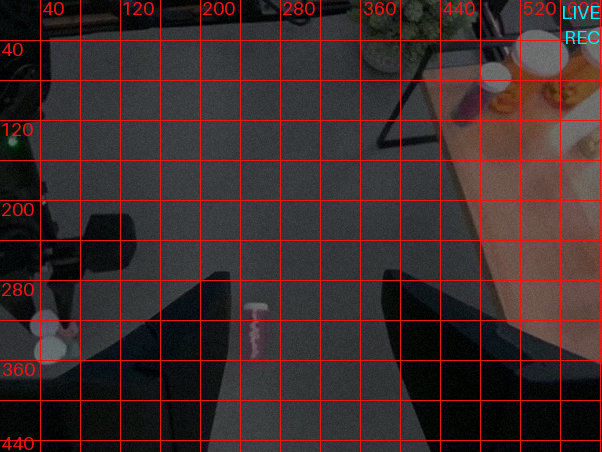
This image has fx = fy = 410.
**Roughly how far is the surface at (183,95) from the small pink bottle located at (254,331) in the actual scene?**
approximately 33.5 centimeters

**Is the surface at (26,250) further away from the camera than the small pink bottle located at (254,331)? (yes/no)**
no

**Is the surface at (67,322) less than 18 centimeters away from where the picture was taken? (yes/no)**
no

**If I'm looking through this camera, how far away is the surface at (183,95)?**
approximately 55.8 centimeters

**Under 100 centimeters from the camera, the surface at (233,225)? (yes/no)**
yes

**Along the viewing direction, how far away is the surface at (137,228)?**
approximately 48.5 centimeters

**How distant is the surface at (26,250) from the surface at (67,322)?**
approximately 12.2 centimeters

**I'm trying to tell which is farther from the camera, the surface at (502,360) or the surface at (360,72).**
the surface at (360,72)

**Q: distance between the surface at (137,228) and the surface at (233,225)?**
approximately 11.7 centimeters

